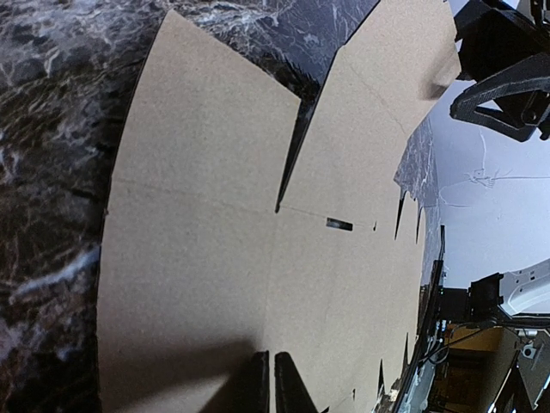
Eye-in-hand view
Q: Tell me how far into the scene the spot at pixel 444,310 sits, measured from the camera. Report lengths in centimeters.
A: It's about 45.2cm away.
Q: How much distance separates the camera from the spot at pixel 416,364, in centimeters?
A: The depth is 39.2cm.
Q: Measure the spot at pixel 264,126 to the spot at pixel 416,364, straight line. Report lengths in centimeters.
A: Somewhere around 47.8cm.
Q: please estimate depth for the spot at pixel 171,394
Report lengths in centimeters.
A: Looks like 6.5cm.
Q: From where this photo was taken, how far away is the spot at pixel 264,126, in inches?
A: Close to 3.6in.
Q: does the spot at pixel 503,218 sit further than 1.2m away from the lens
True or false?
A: false
